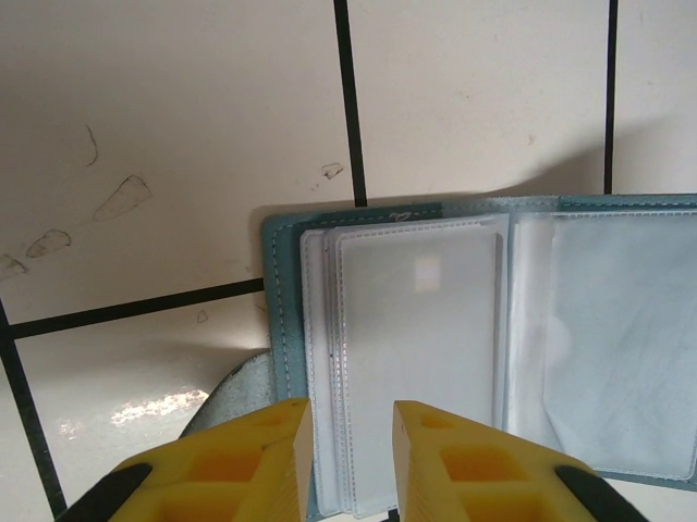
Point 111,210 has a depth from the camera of 111 mm.
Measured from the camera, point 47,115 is 102 mm away.
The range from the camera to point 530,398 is 153 mm.
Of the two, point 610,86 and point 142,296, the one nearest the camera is point 142,296.
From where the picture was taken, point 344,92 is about 124 mm away.
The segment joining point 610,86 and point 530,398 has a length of 116 mm.
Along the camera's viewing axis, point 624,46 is 152 mm out.
